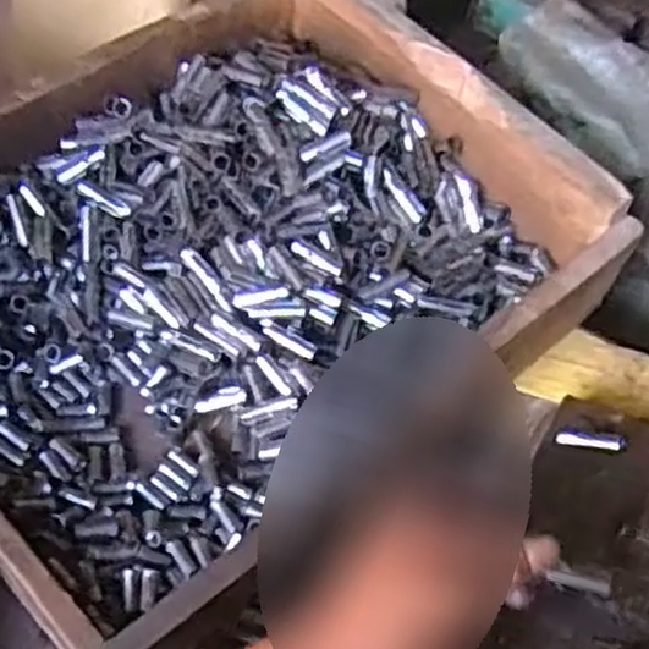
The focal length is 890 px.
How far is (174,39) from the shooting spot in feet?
2.184

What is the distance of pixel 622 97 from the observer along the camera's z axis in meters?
0.716

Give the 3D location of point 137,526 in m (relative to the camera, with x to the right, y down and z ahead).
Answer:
(-0.112, 0.121, 0.520)

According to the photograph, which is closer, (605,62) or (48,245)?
(48,245)

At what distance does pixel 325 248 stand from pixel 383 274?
0.045m

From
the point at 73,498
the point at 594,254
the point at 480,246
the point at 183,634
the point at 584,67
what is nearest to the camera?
the point at 183,634

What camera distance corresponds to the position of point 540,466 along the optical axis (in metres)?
0.557

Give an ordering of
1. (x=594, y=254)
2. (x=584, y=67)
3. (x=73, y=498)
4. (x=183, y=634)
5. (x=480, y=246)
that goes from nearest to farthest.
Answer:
(x=183, y=634)
(x=73, y=498)
(x=594, y=254)
(x=480, y=246)
(x=584, y=67)

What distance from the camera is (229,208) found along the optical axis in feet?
2.045

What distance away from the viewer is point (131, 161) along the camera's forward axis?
638 millimetres

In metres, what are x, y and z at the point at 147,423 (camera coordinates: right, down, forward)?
(-0.115, 0.064, 0.570)

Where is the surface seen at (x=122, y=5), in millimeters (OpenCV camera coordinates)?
(-193, -301, 876)

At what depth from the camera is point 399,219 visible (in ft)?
2.108

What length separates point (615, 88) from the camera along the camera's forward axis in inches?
28.42

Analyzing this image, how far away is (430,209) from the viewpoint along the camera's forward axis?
2.140 feet

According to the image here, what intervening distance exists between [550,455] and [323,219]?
219 mm

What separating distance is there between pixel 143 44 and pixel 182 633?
412 millimetres

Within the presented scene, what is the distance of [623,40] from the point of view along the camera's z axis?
2.443ft

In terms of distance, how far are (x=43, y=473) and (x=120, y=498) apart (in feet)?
0.160

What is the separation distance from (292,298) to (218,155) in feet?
0.375

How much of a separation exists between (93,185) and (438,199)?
24.3 cm

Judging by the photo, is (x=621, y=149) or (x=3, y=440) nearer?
(x=3, y=440)

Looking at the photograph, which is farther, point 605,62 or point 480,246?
point 605,62
